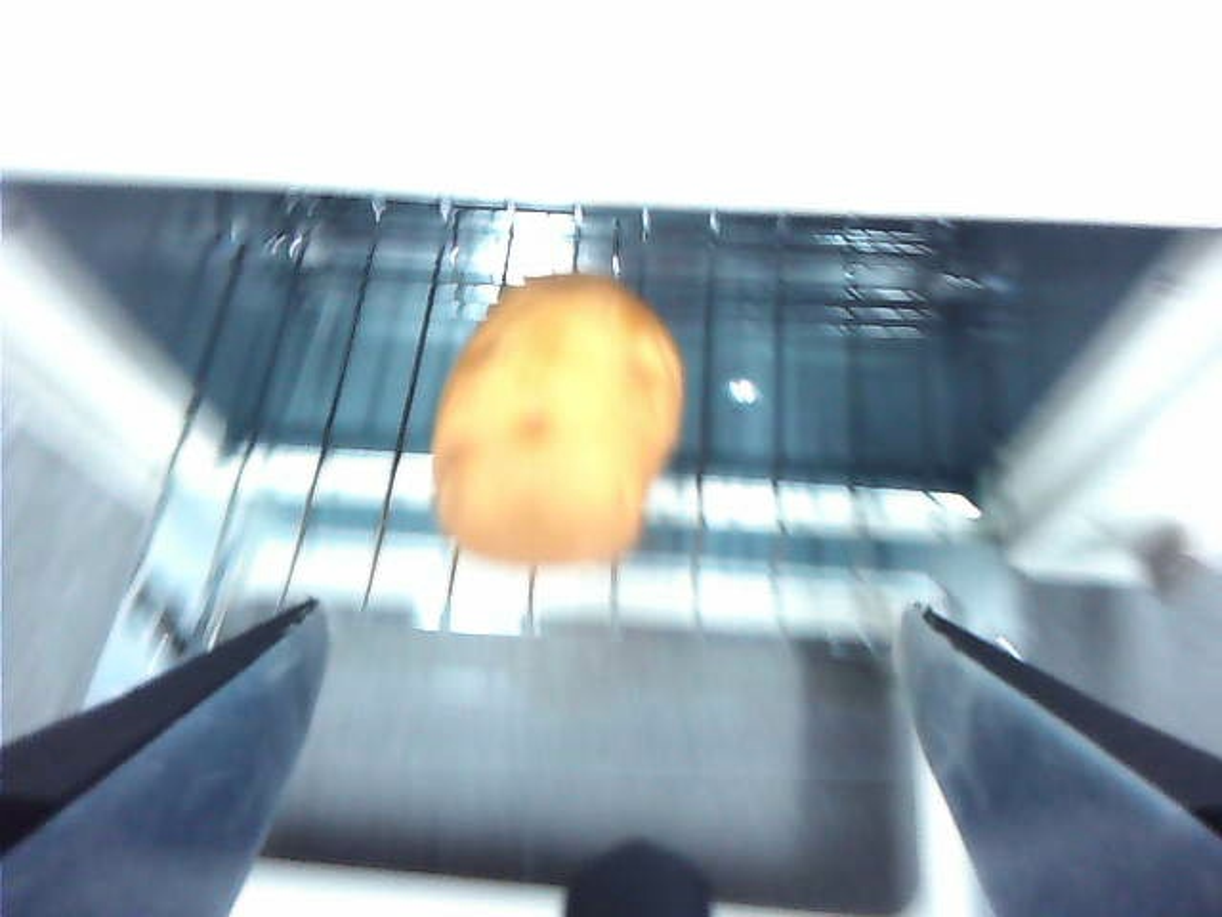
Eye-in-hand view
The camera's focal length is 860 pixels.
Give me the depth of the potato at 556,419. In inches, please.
about 8.1 in

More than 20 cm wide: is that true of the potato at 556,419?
no

